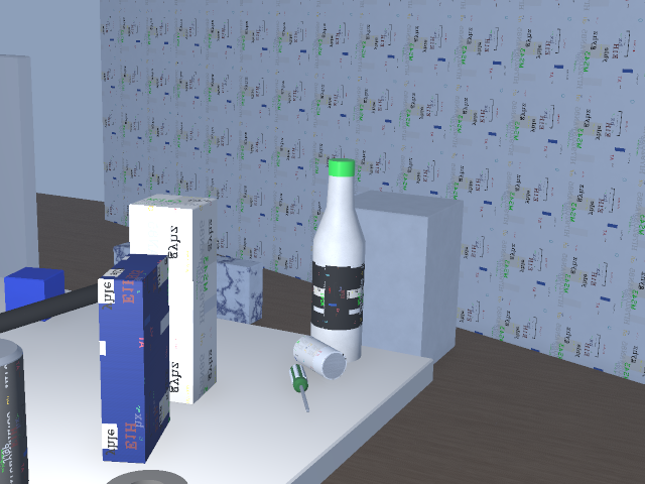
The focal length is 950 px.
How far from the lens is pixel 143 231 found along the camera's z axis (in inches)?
36.82

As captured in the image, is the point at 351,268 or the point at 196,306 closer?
the point at 196,306

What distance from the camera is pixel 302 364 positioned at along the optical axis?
42.25 inches

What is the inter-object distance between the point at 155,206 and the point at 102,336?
168 mm

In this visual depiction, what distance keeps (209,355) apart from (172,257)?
12.3 cm

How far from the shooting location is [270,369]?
41.99 inches

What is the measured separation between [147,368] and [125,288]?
0.077 meters

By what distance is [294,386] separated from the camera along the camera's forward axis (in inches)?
39.23

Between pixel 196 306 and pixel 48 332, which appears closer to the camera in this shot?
pixel 196 306

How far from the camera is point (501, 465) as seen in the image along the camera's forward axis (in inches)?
111.50

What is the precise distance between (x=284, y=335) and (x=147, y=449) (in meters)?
0.369

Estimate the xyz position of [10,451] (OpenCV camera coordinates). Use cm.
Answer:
(-24.6, 16.5, 75.0)

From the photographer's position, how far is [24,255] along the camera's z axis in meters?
2.362

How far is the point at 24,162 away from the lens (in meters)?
2.314

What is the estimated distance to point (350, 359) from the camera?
1.095 m

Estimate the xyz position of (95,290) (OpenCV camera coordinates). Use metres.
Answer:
(-0.266, 0.057, 1.111)

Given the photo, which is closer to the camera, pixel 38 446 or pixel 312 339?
pixel 38 446

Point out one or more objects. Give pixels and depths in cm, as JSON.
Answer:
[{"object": "cube", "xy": [32, 286], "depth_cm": 120.2}, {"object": "box", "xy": [189, 283], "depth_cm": 93.4}, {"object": "screwdriver", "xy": [299, 382], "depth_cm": 99.4}, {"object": "battery", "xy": [319, 357], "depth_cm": 103.4}]
